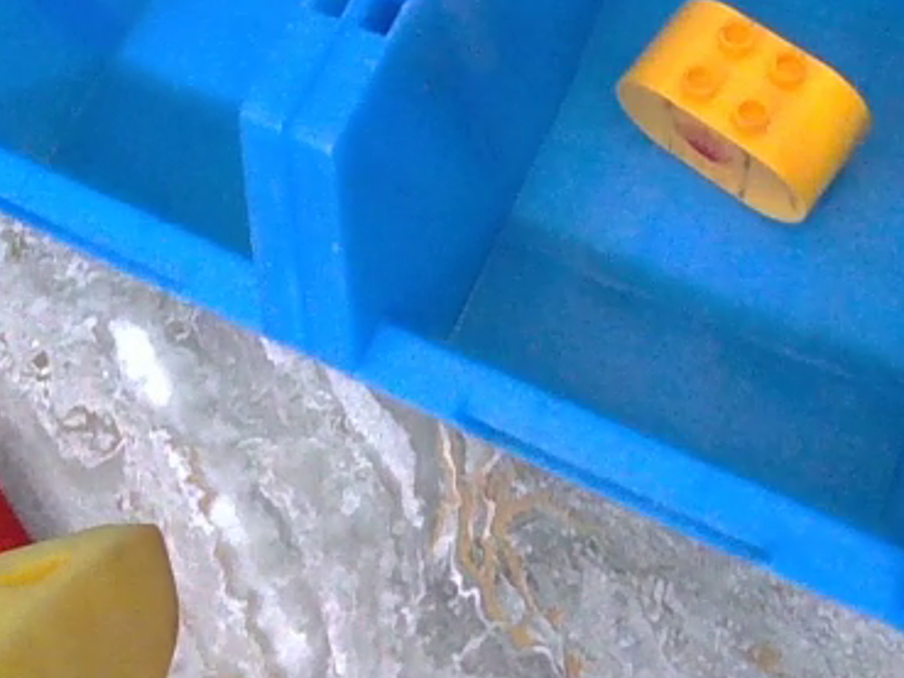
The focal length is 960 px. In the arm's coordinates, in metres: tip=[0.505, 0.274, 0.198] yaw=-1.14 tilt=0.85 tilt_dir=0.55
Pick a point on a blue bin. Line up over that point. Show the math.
Blue bin: pixel (334, 84)
Spot straight below the gripper: (645, 589)
Offset right in the picture ~ -0.048 m
Offset up in the picture ~ 0.090 m
Picture right, in the arm's axes = (cos(yaw), sin(yaw)) = (cos(-1.14), sin(-1.14)) = (0.418, -0.909)
Picture up, in the arm's axes = (-sin(yaw), cos(yaw)) = (0.909, 0.418)
Move = offset right * picture right + offset up * picture up = -0.048 * (0.418, -0.909) + 0.090 * (0.909, 0.418) = (0.062, 0.081) m
Goal = tip + move = (0.505, 0.274) + (0.062, 0.081) = (0.567, 0.355) m
Distance to move = sqrt(0.062**2 + 0.081**2) = 0.102 m
Already lined up (within 0.02 m)? 0.102 >= 0.02, so no
